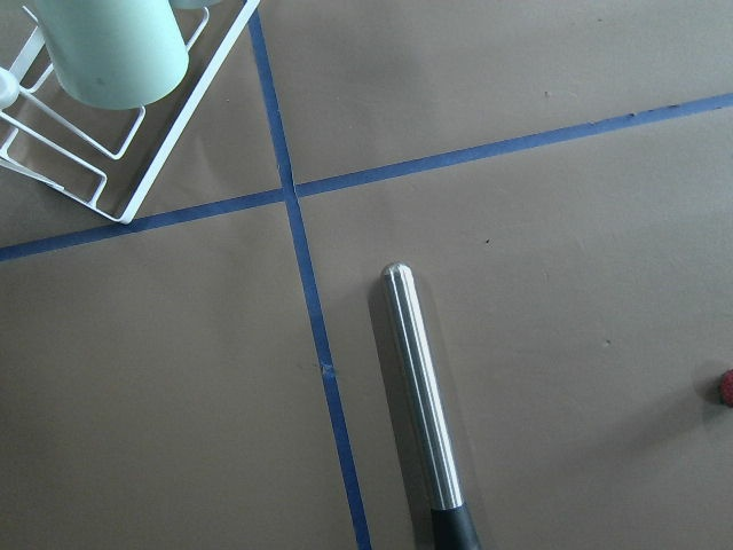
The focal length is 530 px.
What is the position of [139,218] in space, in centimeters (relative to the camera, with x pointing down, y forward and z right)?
(-4.4, 39.3, -16.8)

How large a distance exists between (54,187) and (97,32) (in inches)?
6.22

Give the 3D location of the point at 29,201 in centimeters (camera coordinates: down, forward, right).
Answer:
(-5.7, 39.3, -25.0)

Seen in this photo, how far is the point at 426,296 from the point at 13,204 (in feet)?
1.028

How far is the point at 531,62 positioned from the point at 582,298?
182 millimetres

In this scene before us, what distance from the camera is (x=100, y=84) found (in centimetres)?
29.2

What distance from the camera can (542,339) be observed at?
1.282 ft

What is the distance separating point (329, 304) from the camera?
391 mm

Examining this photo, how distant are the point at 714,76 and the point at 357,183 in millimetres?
283

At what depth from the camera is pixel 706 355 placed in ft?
1.281

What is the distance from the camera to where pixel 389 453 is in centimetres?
38.5

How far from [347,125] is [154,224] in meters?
0.161

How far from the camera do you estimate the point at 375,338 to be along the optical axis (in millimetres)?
390

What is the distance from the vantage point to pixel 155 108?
0.395 m

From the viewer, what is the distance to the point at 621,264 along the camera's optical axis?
39.4 centimetres

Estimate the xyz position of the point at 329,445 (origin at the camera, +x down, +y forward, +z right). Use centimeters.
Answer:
(12.1, 38.5, -2.7)

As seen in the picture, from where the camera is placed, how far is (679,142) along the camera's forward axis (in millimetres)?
400

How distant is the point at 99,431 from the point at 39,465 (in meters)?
0.049
